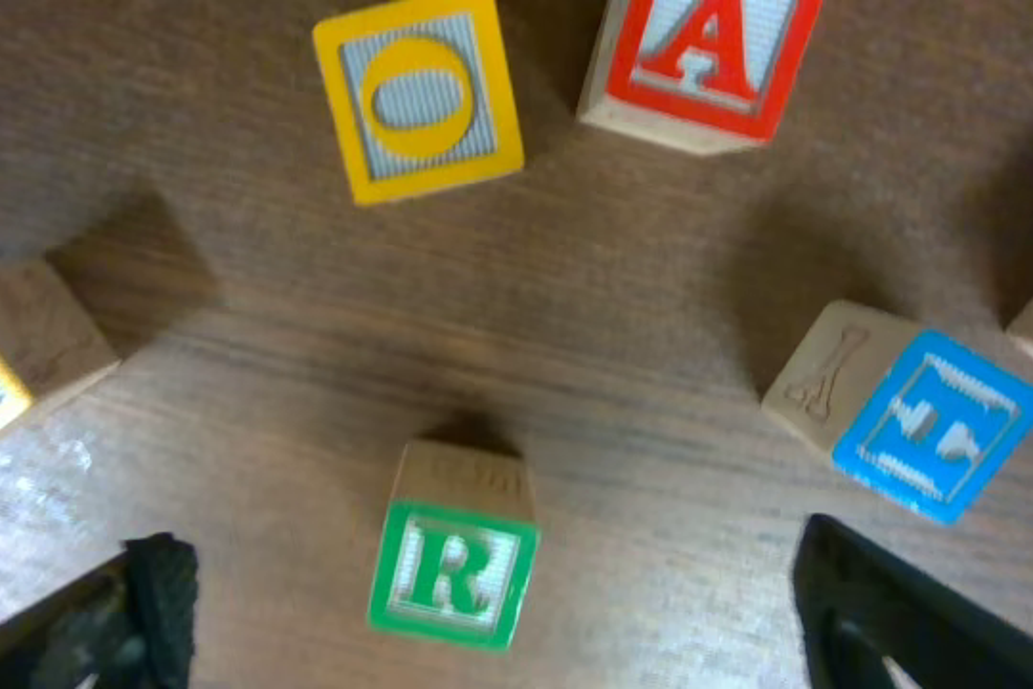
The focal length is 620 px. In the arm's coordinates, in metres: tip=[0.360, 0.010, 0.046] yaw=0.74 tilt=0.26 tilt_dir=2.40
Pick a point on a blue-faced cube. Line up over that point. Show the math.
Blue-faced cube: pixel (924, 422)
Spot straight below the gripper: (474, 476)
Error right in the image ≈ 0.084 m
Error up in the image ≈ 0.015 m
Image right, in the arm's axes = (cos(yaw), sin(yaw)) = (cos(0.74), sin(0.74)) = (0.738, 0.674)
Image up, in the arm's axes = (-sin(yaw), cos(yaw)) = (-0.674, 0.738)
Move = error right × image right + error up × image up = 0.084 × (0.738, 0.674) + 0.015 × (-0.674, 0.738) = (0.052, 0.068) m
New position = tip + move = (0.360, 0.010) + (0.052, 0.068) = (0.412, 0.078) m
Length of the move = √(0.052² + 0.068²) = 0.086 m
Lined up before the move (within 0.02 m)? 0.086 ≥ 0.02, so no
